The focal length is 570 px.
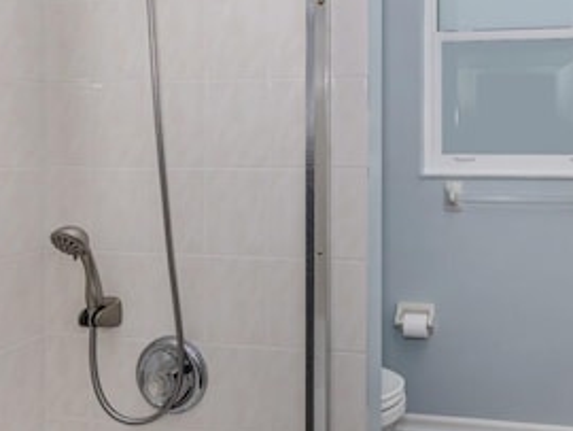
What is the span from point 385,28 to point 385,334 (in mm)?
1281

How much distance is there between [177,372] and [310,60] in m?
0.72

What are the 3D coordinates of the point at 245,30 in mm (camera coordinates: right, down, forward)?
(-78, -396, 1200)

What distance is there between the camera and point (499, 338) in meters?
2.22

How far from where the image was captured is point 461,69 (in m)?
2.23

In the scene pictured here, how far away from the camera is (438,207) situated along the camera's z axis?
2262mm

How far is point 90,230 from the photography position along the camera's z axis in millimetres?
1290

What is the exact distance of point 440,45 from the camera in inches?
88.5

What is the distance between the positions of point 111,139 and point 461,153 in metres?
1.48

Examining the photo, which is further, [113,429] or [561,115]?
[561,115]

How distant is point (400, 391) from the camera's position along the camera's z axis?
6.06 feet

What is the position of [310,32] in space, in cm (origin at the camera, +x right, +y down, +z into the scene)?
(6, -39, 116)

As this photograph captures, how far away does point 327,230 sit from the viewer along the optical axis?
4.07ft

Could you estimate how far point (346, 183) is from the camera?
1.22m

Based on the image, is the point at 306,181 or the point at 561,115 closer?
the point at 306,181

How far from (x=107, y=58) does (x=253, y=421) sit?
2.70 feet

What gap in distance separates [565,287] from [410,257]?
0.62 meters

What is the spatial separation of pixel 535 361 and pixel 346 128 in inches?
59.5

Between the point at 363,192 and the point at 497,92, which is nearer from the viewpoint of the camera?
the point at 363,192

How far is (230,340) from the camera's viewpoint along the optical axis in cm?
130

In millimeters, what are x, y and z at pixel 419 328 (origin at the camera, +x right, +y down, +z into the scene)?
(543, 435, 2255)
